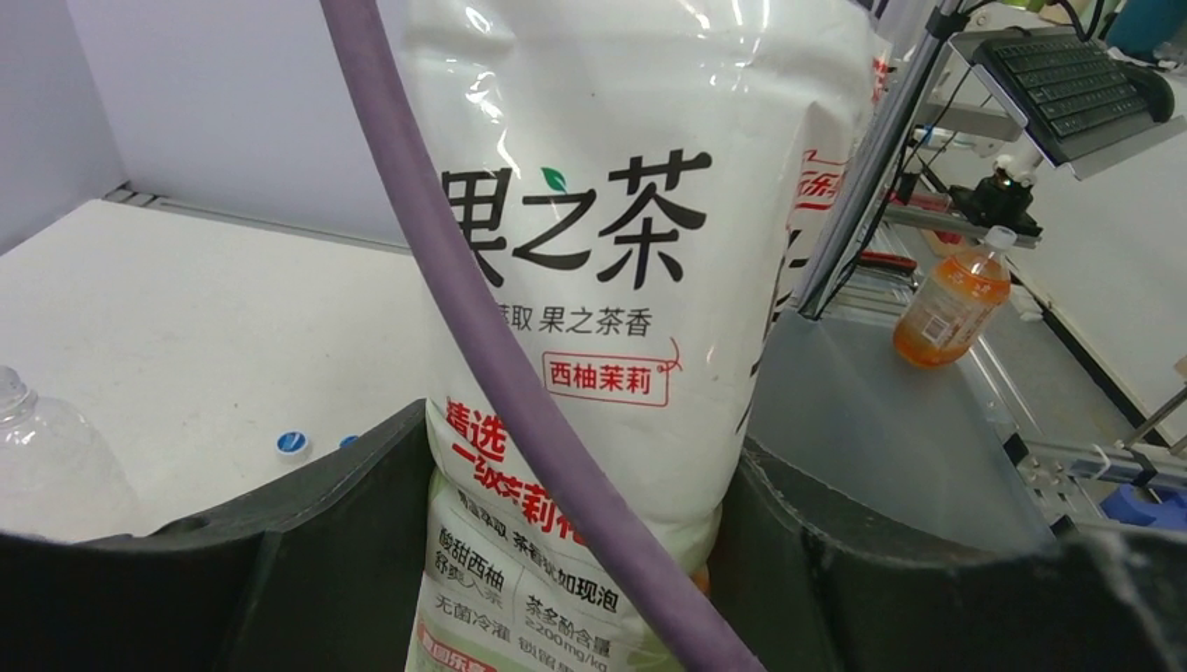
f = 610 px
What would the coordinates of the labelled bottle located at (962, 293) be in the camera's reference frame (x right, y down, z forward), in cm?
(47.9, -6.5, 77.3)
